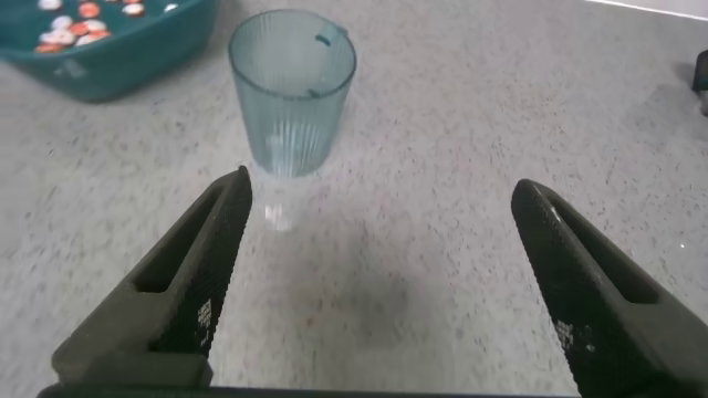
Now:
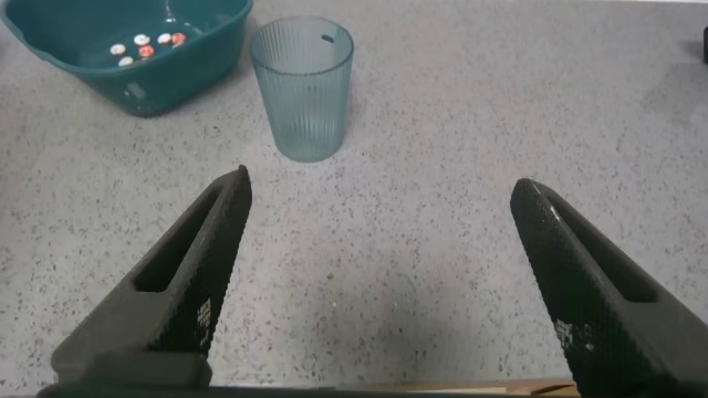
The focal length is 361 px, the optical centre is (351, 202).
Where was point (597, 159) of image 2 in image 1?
[587, 192]
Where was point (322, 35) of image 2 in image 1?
[316, 36]
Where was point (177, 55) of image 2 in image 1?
[136, 36]
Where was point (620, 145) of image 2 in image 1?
[609, 177]
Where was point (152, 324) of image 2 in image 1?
on the gripper
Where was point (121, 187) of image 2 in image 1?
[59, 197]
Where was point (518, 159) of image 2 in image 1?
[511, 188]
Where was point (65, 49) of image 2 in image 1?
out of view
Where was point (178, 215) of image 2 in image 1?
[133, 238]
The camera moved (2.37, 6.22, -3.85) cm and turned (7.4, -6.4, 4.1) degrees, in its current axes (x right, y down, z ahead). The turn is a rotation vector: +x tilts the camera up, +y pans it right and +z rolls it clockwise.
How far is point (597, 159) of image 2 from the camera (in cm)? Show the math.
Same point in image 1: (587, 192)
Lens distortion: small
Without the rotation = (587, 192) rotated by (-7.4, 6.4, -4.1) degrees = (650, 220)
Disparity in y = 220 - 159 = 61 px
Pixels from centre = 220 - 202 = 18 px
Depth = (focal length * move down - pixels from centre * move ahead) / disparity = (361 * 6.22 - 18 * (-3.85)) / 61 = (2245.42 - (-69.3)) / 61 = 2314.72 / 61 = 37.9 cm
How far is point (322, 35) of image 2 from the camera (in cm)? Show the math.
Same point in image 1: (316, 36)
Lens distortion: small
Without the rotation = (316, 36) rotated by (-7.4, 6.4, -4.1) degrees = (348, 92)
Disparity in y = 92 - 35 = 57 px
Pixels from centre = 92 - 202 = -110 px
Depth = (focal length * move down - pixels from centre * move ahead) / disparity = (361 * 6.22 - (-110) * (-3.85)) / 57 = (2245.42 - 423.5) / 57 = 1821.92 / 57 = 32.0 cm
